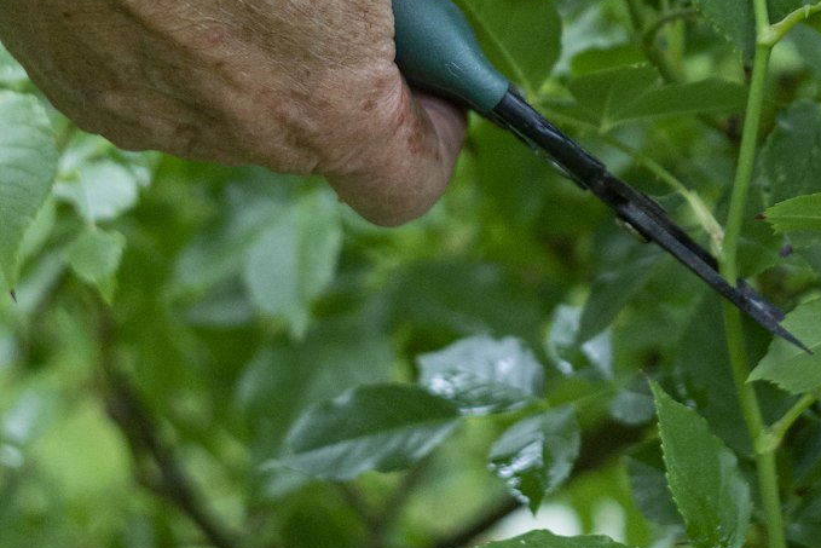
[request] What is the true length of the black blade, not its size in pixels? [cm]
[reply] 7.1 cm.
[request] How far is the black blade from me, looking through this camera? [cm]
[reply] 46.9 cm.
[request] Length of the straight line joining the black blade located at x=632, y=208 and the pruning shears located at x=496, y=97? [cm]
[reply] 3.2 cm.
